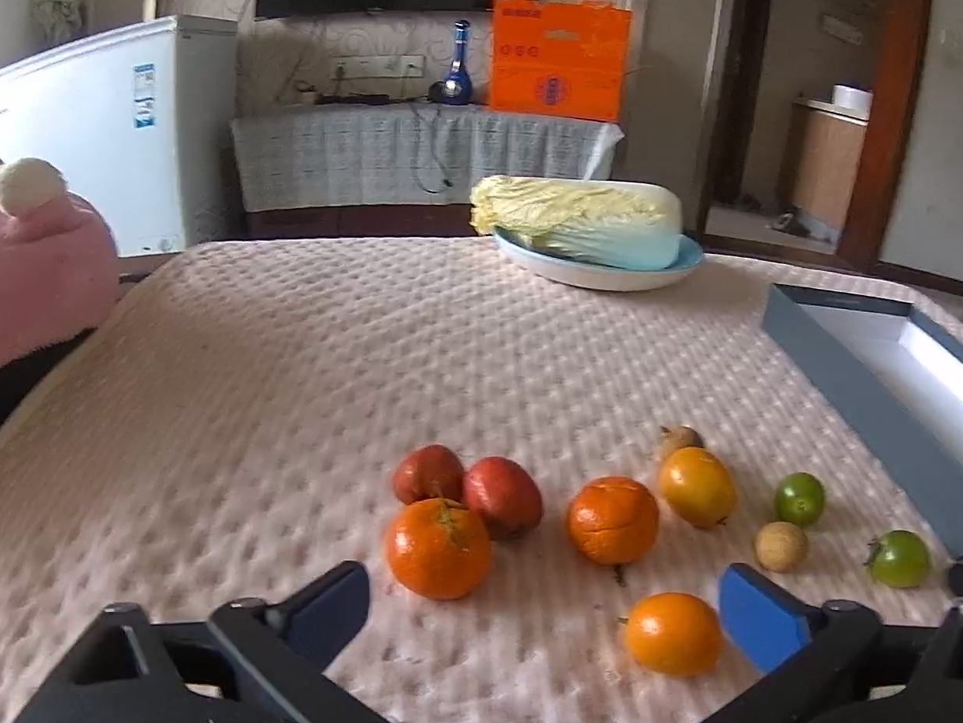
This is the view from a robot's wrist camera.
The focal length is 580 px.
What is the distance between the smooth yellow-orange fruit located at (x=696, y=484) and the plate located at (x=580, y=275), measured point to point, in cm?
Roughly 27.0 centimetres.
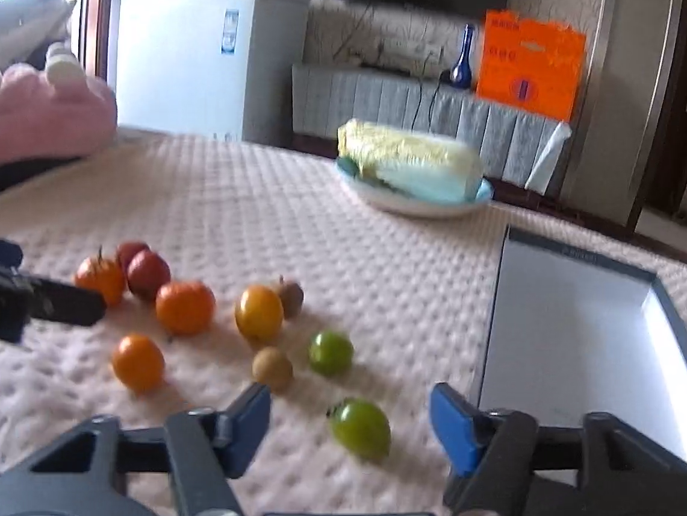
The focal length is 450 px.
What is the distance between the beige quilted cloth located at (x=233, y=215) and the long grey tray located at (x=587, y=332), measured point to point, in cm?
Roughly 36.1 centimetres.
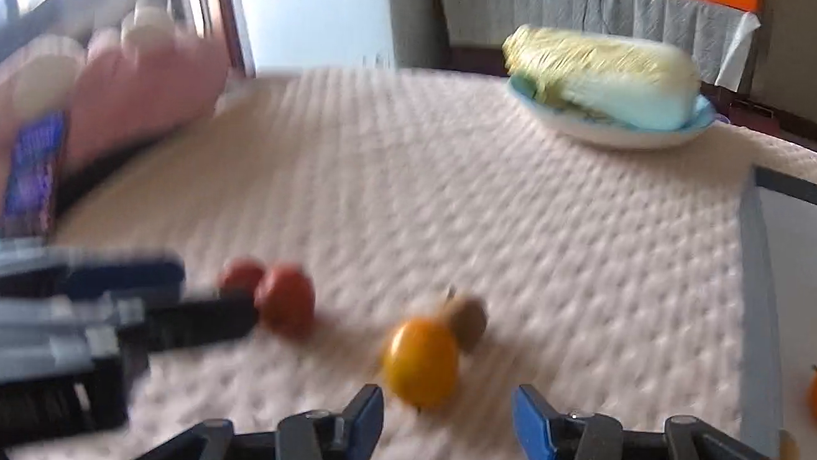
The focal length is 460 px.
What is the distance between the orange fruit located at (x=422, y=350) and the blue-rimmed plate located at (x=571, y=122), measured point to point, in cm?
Roughly 26.2 centimetres.
